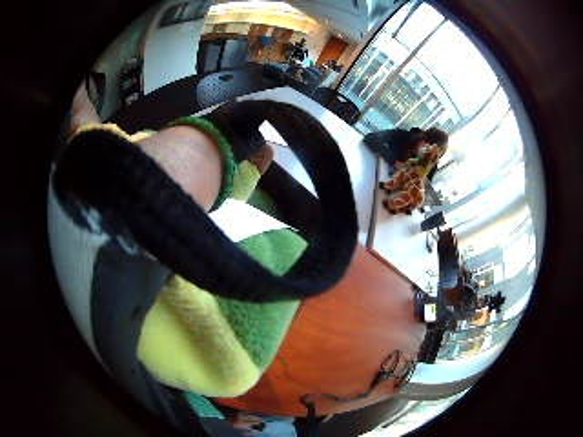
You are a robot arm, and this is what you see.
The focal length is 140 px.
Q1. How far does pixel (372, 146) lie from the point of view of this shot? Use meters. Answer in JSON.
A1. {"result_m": 0.770}

